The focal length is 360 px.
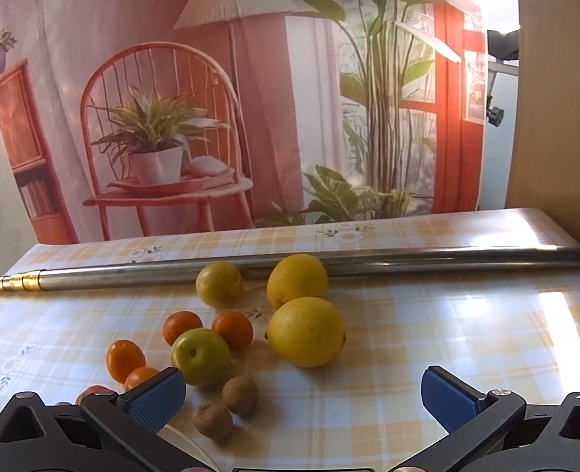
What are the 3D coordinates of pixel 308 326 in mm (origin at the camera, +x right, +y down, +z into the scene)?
(14, 69, 272)

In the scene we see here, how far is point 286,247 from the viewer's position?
48.0cm

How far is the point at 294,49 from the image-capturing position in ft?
2.282

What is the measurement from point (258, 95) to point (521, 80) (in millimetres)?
531

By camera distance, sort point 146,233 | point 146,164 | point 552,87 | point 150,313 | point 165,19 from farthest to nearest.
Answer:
point 146,233, point 146,164, point 165,19, point 552,87, point 150,313

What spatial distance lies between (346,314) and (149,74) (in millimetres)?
717

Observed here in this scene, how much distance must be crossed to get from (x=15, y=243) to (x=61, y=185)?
54.5cm

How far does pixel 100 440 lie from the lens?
0.069m

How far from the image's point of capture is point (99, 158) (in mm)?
874

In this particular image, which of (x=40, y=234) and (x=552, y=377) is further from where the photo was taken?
(x=40, y=234)

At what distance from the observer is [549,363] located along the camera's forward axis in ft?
0.811

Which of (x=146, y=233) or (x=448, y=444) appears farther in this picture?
(x=146, y=233)

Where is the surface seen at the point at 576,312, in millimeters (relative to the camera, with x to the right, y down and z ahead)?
(303, 69, 293)

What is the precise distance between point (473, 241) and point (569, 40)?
0.392 meters

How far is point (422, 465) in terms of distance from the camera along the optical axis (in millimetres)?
55

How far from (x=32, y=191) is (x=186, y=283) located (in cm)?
89.7

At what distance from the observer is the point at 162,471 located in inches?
2.14

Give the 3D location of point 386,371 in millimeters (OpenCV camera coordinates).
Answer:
(79, 109, 277)

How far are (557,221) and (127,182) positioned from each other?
98.0 centimetres

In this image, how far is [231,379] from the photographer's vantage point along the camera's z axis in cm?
26.4

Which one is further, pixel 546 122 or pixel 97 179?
pixel 97 179

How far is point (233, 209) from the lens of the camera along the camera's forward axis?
0.897 metres

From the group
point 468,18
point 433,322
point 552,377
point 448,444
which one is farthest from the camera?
point 468,18
